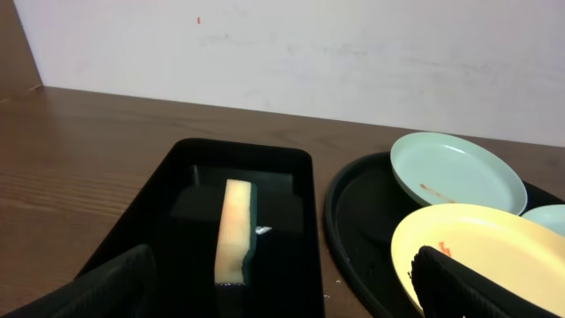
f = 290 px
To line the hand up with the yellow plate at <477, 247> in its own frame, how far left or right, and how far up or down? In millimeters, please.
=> Move 207 mm right and 147 mm down.
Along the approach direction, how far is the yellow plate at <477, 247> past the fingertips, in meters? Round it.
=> Close to 0.16 m.
